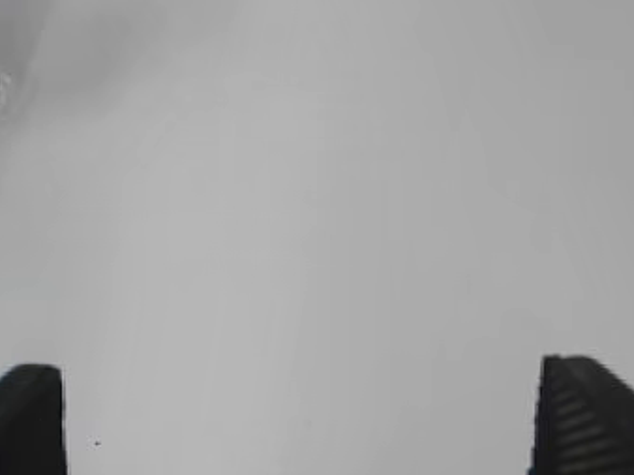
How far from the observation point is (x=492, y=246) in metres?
0.42

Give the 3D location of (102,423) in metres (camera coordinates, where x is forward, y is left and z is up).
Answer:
(0.364, 0.085, -0.073)

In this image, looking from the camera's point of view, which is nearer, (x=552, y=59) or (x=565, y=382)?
(x=565, y=382)

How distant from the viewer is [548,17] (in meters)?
0.52

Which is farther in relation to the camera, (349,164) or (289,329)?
(349,164)

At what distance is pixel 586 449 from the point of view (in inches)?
4.02

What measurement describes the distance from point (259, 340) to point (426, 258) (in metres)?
0.09

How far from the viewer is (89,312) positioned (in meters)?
0.39

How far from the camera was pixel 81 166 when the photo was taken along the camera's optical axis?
0.44 metres

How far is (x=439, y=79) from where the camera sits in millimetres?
484

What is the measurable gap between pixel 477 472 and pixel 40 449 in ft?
0.91

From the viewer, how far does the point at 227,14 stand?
1.657 ft

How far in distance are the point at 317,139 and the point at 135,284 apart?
0.388ft

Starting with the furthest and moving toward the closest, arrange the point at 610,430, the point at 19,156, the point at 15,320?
the point at 19,156
the point at 15,320
the point at 610,430

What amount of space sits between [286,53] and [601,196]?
178 millimetres

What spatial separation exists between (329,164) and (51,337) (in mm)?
153

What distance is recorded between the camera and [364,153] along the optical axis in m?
0.45

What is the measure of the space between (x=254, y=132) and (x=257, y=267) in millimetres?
80

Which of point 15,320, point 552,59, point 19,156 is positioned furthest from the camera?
point 552,59

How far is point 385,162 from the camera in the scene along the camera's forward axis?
1.472 feet

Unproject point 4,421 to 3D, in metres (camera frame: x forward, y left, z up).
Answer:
(0.099, 0.033, -0.020)

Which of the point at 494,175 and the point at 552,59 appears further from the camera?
the point at 552,59

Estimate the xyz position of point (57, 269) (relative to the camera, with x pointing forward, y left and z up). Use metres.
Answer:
(0.404, 0.114, -0.014)
